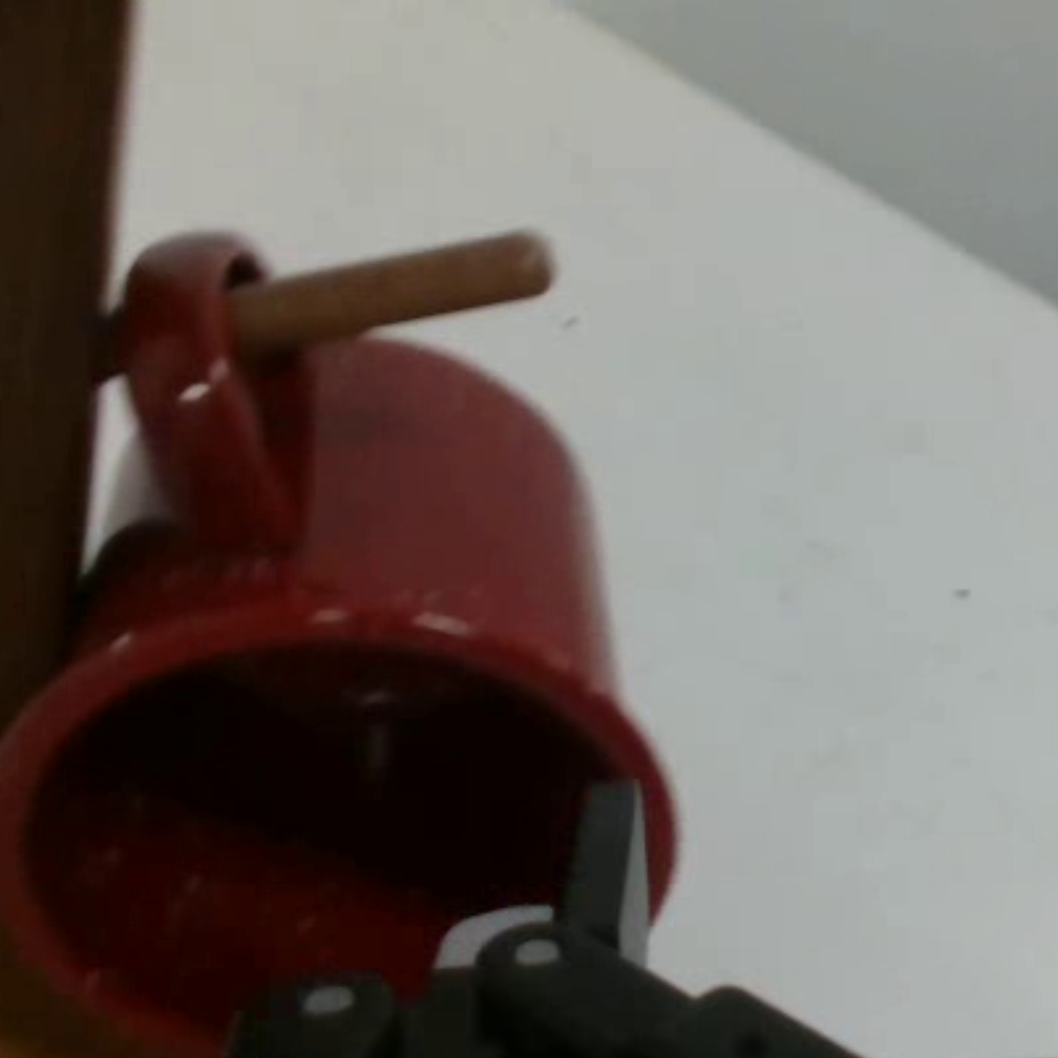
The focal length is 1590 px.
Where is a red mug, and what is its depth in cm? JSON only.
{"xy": [330, 722], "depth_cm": 29.3}
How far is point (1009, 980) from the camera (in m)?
0.38
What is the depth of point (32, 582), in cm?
22.6
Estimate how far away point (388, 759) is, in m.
0.29
